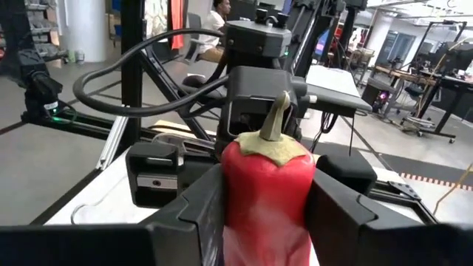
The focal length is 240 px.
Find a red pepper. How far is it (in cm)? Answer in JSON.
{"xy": [267, 237], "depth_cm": 9.3}
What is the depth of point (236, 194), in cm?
9.0
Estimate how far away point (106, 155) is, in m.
0.51
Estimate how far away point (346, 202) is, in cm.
7.1
